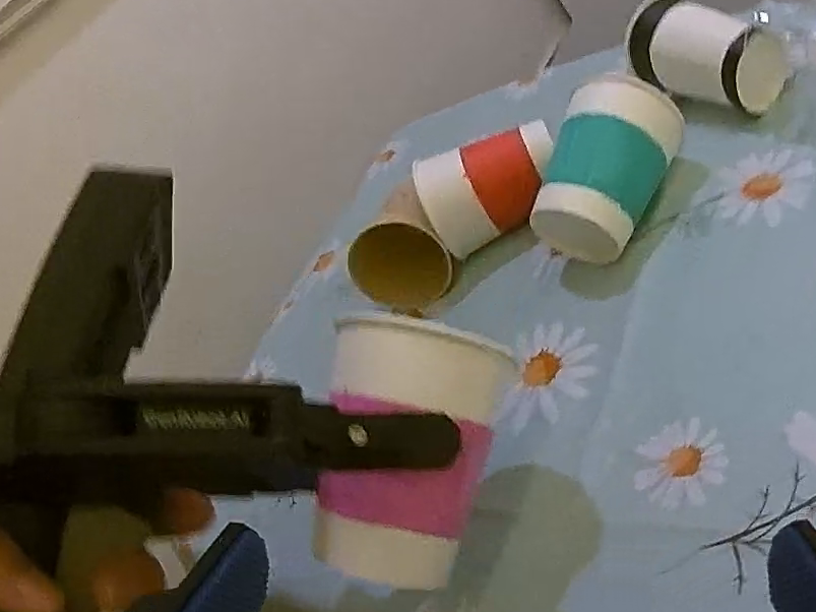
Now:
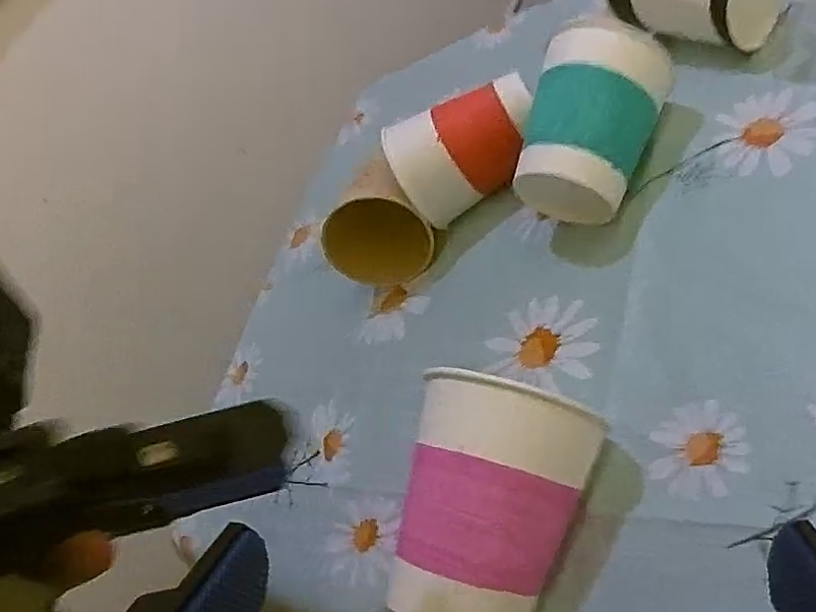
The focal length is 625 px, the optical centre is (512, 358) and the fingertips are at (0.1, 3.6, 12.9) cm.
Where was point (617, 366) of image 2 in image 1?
[611, 387]
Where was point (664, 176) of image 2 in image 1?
[668, 221]
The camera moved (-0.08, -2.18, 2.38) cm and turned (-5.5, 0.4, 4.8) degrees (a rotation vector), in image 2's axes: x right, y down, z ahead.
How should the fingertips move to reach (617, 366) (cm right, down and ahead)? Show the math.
Match in image 1: (611, 387)
Lens distortion: small
With the camera's turn undone = (611, 387) rotated by (5.5, -0.4, -4.8) degrees = (606, 319)
Shift in y = 319 - 366 = -47 px
Pixels from centre = 319 - 358 = -39 px
Depth = (focal length × move down - pixels from centre × move ahead) / shift = (625 × (-2.18) - (-39) × 2.38) / (-47) = (-1362.5 - (-92.82)) / (-47) = -1269.68 / (-47) = 27.0 cm
Right of the camera = (x - centre x) × depth / focal length = (617 - 512) × 27.0 / 625 = 4.5 cm
Down from the camera = (y - centre y) × depth / focal length = (366 - 358) × 27.0 / 625 = 0.3 cm
Offset = (right, down, depth) - fingertips = (4.5, 0.3, 27.0) - (0.1, 3.6, 12.9) = (4.4, -3.3, 14.1) cm
Between the fingers? no
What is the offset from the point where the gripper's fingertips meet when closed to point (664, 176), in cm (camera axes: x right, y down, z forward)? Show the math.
Match in image 1: (668, 221)
Lens distortion: too large to triangulate
Depth by eye ≈ 30.8 cm
Right of the camera ≈ 7.9 cm
Down from the camera ≈ -9.5 cm
Offset = (right, down, depth) - fingertips = (7.9, -9.5, 30.8) - (0.1, 3.6, 12.9) = (7.8, -13.1, 17.9) cm
Between the fingers? no
